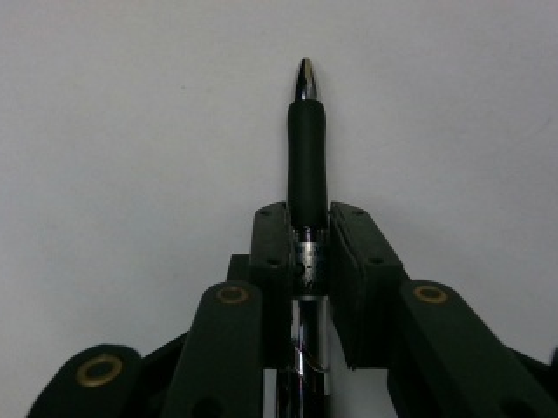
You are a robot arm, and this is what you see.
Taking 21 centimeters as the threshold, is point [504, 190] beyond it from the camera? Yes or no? no
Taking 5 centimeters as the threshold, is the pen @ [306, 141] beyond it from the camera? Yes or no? yes
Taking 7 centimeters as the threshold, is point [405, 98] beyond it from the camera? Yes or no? yes
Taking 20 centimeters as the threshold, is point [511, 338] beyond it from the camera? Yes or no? no
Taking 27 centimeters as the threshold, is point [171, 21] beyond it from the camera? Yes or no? no
